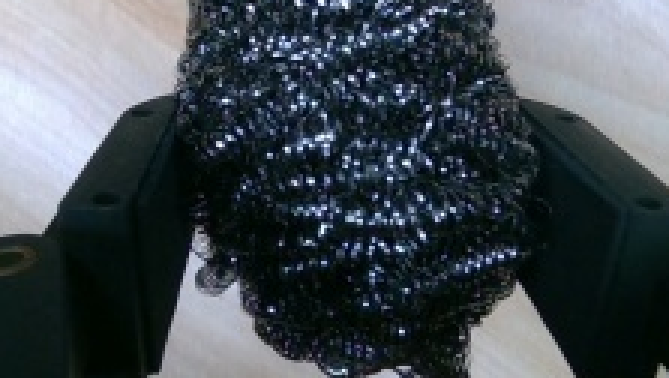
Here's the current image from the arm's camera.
Query: please estimate depth for the dark steel-wool scouring ball at (355, 124)
No need to be exact.
Result: 0.07 m
Query: How far is the spot at pixel (442, 148) from where the picture was taken? No need to be exact.
Result: 0.07 m
Query: Does the spot at pixel (235, 127) lie beyond 0.028 m of the camera?
Result: yes
Query: How far back from the lens is the spot at pixel (76, 211)? No need to be exact.
Result: 0.07 m
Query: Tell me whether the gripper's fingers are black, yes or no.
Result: Yes, the gripper's fingers are black.
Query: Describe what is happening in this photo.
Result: A two-fingered black gripper has its jaws on either side of a shiny, dark mass of tangled metallic mesh that looks like a scouring pad. Behind it is a pale surface with a wood-like grain.
